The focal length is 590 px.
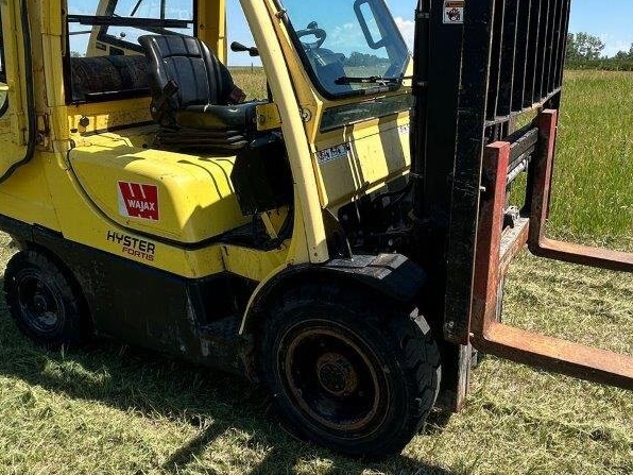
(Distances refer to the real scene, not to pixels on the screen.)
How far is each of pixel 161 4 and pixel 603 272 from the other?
3.98 meters

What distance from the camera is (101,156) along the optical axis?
3.12 metres

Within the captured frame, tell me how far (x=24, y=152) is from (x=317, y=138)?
1734 mm

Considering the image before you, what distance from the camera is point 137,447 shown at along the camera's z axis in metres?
3.02

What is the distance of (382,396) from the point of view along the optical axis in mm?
2617

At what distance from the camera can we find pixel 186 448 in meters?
2.98

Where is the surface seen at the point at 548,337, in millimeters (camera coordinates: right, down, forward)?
(987, 413, 2463)

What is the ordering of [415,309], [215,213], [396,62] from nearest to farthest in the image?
[415,309] < [215,213] < [396,62]

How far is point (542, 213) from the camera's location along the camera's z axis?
345 centimetres

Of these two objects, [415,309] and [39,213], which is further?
[39,213]

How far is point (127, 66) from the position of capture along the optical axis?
384cm

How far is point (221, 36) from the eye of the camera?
14.2 ft

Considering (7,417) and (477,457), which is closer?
(477,457)

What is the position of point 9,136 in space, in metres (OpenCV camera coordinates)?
(-1.65, -0.57, 3.43)

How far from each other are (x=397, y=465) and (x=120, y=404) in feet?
4.95

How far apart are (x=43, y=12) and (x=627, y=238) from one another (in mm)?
4989

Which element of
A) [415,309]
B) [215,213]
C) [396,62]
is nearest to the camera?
[415,309]

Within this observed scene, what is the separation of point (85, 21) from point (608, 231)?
4730 mm

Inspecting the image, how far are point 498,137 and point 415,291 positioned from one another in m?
0.77

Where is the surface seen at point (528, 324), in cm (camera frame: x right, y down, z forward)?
(147, 58, 401)

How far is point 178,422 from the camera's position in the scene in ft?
10.4

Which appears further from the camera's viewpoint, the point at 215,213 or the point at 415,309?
the point at 215,213

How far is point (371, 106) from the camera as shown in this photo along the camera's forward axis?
298cm
